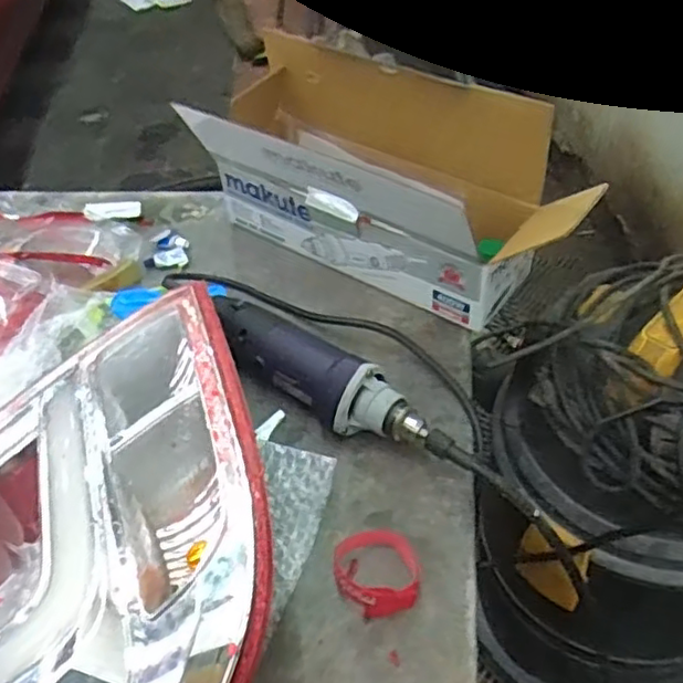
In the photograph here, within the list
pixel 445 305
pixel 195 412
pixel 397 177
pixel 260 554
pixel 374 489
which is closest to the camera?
pixel 260 554

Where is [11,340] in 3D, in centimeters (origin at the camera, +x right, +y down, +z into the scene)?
(-30.6, -0.1, 64.9)

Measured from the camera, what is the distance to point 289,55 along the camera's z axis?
2.322 ft

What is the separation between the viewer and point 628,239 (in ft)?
5.580

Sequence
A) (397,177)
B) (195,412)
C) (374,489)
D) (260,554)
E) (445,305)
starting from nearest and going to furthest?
(260,554) → (195,412) → (374,489) → (445,305) → (397,177)

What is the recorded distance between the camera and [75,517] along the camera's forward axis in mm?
400

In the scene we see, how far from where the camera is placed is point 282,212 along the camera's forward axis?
2.335 feet

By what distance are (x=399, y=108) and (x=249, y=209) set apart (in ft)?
0.633

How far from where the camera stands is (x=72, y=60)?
2.551m

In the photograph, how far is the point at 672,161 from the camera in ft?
4.911

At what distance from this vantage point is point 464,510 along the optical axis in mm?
518

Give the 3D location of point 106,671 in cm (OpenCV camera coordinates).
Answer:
(-11.7, 16.4, 34.8)

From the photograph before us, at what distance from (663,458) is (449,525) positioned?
0.179 metres

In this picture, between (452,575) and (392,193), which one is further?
(392,193)

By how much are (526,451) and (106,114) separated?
2104mm

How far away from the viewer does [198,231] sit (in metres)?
0.798

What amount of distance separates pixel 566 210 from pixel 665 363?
0.147 m

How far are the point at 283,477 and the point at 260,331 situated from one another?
13.1cm

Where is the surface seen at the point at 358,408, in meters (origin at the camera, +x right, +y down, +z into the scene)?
(0.013, 0.052, 0.544)

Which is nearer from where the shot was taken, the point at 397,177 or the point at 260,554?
the point at 260,554

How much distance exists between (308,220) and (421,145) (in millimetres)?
130

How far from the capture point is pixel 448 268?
61.1 centimetres

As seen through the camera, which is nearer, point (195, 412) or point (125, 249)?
point (195, 412)
